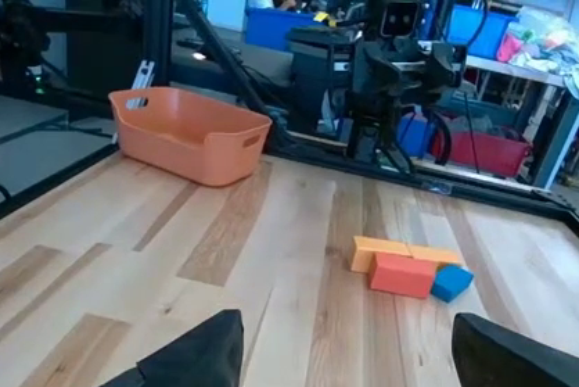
Is a rightward sweep from the image centre the one that risks meeting the blue block near (455, 278)?
Yes.

If the gripper closed right now aiming at the blue block near (455, 278), on which side of the gripper, from the camera's view, would the blue block near (455, 278) be left behind, right or left?
Right.

